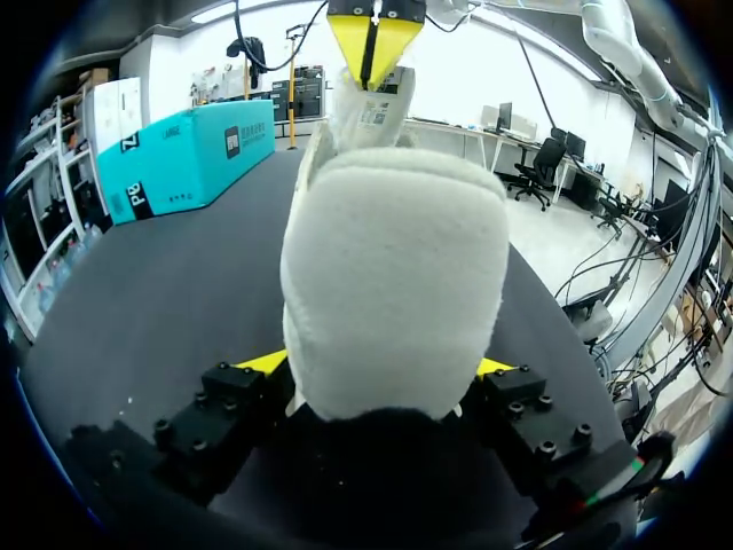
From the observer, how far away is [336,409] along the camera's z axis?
64mm

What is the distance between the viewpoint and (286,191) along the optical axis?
336 millimetres

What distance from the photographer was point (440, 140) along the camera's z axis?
277.3 cm

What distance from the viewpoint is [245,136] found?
393 millimetres

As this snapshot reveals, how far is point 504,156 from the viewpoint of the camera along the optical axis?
2.776 metres

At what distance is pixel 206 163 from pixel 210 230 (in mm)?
127

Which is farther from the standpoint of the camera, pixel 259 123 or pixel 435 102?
pixel 435 102

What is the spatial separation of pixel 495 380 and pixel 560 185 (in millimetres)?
3856

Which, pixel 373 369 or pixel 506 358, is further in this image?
pixel 506 358

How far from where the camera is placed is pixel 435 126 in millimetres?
2269

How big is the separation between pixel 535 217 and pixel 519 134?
1480 mm

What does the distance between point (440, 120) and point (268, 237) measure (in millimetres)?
2882

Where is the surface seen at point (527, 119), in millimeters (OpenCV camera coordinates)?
(2277, -2192, 2482)

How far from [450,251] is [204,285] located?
0.207m

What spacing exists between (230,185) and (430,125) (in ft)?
8.296

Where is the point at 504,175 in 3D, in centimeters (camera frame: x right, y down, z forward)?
(195.1, -137.5, 298.6)

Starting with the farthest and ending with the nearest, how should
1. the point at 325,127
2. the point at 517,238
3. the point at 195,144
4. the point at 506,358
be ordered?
the point at 517,238 → the point at 195,144 → the point at 506,358 → the point at 325,127

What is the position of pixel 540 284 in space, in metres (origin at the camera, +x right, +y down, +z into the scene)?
(0.168, 0.016, 0.199)

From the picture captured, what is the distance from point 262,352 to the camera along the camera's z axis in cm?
13.3

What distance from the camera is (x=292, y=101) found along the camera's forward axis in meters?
1.873

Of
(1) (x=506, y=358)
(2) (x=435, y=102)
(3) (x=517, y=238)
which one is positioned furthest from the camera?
(2) (x=435, y=102)

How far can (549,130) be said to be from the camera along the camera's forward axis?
2.532m

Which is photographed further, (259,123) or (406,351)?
(259,123)
